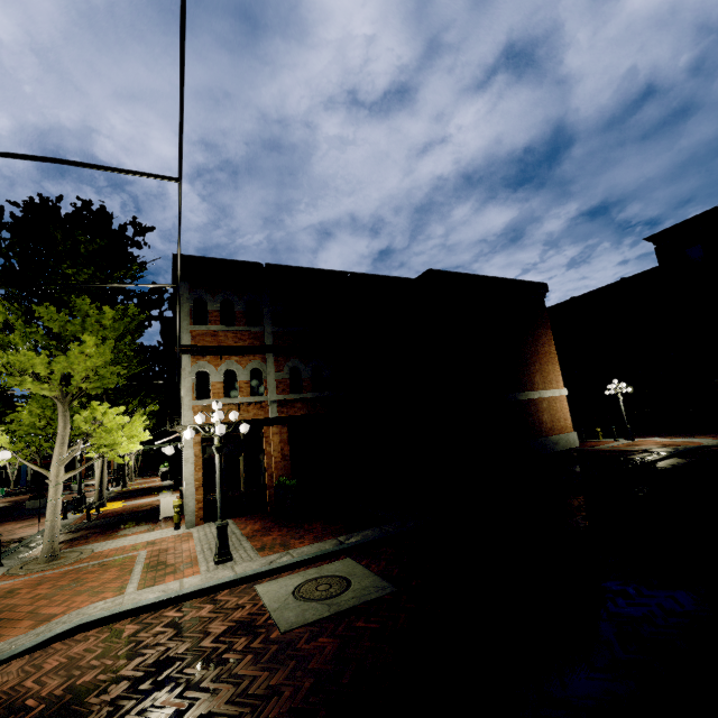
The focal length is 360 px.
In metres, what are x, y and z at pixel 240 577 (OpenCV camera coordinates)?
(-2.37, 4.36, 7.18)

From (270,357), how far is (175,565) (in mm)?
7720

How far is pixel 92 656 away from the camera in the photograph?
5211 mm

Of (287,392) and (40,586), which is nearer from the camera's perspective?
(40,586)

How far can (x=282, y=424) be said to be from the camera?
14.1 meters

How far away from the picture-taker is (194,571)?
7891 mm

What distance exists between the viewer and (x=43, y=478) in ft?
154

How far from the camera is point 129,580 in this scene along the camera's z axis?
7730 mm

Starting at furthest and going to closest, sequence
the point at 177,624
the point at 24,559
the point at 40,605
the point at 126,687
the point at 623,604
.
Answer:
the point at 24,559
the point at 40,605
the point at 177,624
the point at 623,604
the point at 126,687

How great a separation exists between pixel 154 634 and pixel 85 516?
1512 cm

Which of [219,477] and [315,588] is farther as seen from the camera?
[219,477]

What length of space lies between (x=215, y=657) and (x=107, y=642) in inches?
84.3

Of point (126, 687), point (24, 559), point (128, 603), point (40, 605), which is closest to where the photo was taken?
point (126, 687)

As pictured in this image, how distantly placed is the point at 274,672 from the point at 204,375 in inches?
419

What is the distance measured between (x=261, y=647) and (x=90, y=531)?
1245cm

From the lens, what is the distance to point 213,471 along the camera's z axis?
1294 cm

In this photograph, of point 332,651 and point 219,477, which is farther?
point 219,477

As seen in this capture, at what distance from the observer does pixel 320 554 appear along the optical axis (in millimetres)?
7945

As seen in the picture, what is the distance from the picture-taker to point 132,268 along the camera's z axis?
11.3m

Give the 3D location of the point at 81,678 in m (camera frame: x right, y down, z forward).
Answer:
(-3.67, 4.22, 4.74)

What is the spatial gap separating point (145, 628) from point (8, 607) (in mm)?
3789

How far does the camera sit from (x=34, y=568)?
9414 millimetres

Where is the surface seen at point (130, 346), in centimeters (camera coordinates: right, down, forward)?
(-790, -45, 1242)
